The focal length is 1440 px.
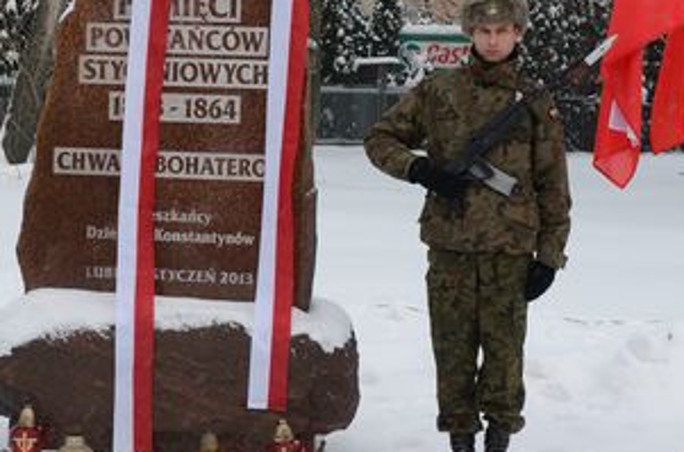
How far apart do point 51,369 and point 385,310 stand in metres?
3.02

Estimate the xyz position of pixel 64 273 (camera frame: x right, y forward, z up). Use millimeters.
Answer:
(-1050, 5421, -182)

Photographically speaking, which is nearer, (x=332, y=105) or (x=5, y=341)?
(x=5, y=341)

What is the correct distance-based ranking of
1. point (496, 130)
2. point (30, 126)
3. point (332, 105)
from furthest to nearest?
point (332, 105), point (30, 126), point (496, 130)

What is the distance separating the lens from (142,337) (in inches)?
203

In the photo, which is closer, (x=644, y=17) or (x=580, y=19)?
(x=644, y=17)

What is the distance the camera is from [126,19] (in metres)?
5.32

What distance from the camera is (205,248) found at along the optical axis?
17.6 ft

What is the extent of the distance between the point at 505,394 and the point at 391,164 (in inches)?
35.6

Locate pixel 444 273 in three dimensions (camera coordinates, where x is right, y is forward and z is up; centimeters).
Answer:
(36, 521, -17)

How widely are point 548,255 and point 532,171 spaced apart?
0.31m

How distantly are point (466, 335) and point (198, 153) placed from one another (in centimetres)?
118

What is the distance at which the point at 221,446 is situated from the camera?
5326mm

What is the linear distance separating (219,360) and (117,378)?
374 mm

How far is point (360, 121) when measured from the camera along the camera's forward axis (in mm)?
34384

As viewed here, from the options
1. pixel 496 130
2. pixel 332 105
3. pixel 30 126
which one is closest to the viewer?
pixel 496 130

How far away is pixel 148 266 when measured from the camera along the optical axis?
5.24 metres

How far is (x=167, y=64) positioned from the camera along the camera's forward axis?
17.3 ft

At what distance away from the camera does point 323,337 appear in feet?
17.3

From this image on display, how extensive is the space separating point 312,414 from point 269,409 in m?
0.17

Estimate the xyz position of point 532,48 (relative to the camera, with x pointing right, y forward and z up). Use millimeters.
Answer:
(4754, 36409, 4434)

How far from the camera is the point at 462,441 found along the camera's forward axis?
524 cm

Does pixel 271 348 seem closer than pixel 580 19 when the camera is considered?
Yes
